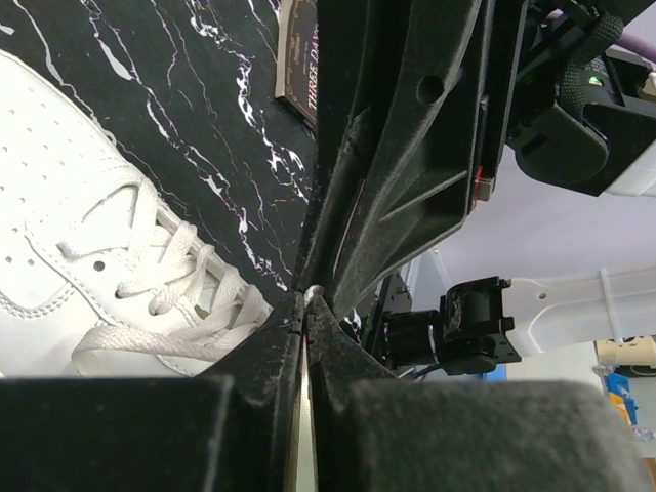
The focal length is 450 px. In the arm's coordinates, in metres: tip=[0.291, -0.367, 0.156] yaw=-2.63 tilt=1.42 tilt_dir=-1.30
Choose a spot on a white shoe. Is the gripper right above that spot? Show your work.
White shoe: pixel (54, 279)
Where the gripper would land: (205, 321)
Gap right in the image ~ -0.045 m
Gap up in the image ~ 0.010 m
Image right, in the arm's axes = (cos(yaw), sin(yaw)) = (cos(-2.63), sin(-2.63)) = (-0.872, -0.490)
Image up, in the arm's axes = (-sin(yaw), cos(yaw)) = (0.490, -0.872)
Move = gap right * image right + gap up * image up = -0.045 * (-0.872, -0.490) + 0.010 * (0.490, -0.872) = (0.044, 0.013) m
New position = tip + move = (0.291, -0.367) + (0.044, 0.013) = (0.335, -0.354) m
Length of the move = sqrt(0.044**2 + 0.013**2) = 0.046 m
Lined up (within 0.02 m)? 0.046 >= 0.02, so no
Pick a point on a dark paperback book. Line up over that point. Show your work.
Dark paperback book: pixel (295, 91)
Where the gripper would land: (205, 321)
Gap right in the image ~ 0.157 m
Gap up in the image ~ 0.278 m
Image right, in the arm's axes = (cos(yaw), sin(yaw)) = (cos(-2.63), sin(-2.63)) = (-0.872, -0.490)
Image up, in the arm's axes = (-sin(yaw), cos(yaw)) = (0.490, -0.872)
Move = gap right * image right + gap up * image up = 0.157 * (-0.872, -0.490) + 0.278 * (0.490, -0.872) = (-0.001, -0.319) m
New position = tip + move = (0.291, -0.367) + (-0.001, -0.319) = (0.290, -0.686) m
Length of the move = sqrt((-0.001)**2 + (-0.319)**2) = 0.319 m
Lined up before the move (within 0.02 m)? 0.319 >= 0.02, so no
